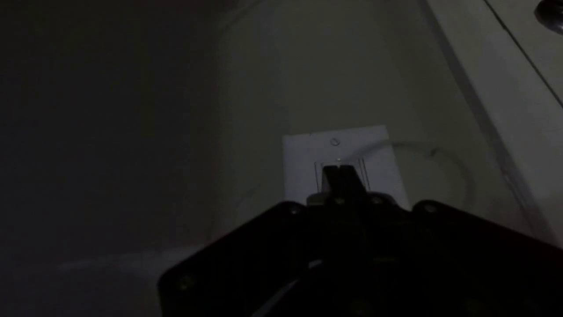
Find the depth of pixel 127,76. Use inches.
12.2 in
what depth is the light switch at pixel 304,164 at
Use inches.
9.3 in
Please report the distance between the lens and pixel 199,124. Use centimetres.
26.6 cm
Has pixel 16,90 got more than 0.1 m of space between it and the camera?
Yes
